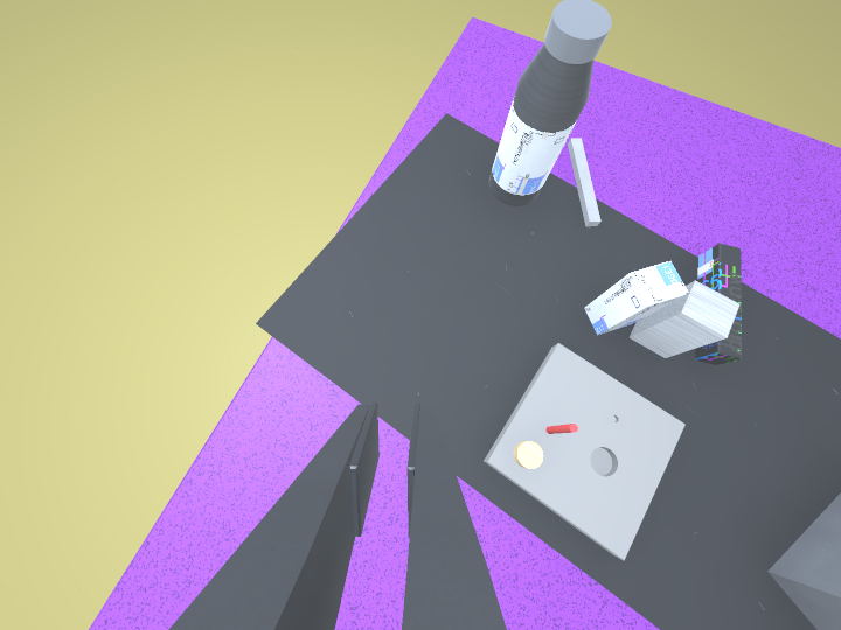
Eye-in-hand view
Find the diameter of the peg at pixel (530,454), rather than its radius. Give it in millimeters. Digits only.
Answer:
16
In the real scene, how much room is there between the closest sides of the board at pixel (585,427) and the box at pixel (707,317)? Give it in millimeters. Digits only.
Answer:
39
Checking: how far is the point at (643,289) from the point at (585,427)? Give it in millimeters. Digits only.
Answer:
92
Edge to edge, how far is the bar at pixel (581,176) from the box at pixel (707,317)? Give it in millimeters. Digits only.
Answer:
75
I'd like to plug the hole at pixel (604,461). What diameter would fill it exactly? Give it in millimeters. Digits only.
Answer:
17
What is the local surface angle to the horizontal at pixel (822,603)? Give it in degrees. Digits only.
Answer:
90
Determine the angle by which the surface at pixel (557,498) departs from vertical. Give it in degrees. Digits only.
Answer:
90
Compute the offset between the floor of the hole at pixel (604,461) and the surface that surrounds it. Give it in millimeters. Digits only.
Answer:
7
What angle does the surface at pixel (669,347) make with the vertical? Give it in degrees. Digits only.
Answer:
0
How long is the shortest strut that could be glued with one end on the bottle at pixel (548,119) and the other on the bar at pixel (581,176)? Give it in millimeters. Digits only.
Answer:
31
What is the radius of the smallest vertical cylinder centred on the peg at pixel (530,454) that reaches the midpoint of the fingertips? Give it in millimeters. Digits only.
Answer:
77
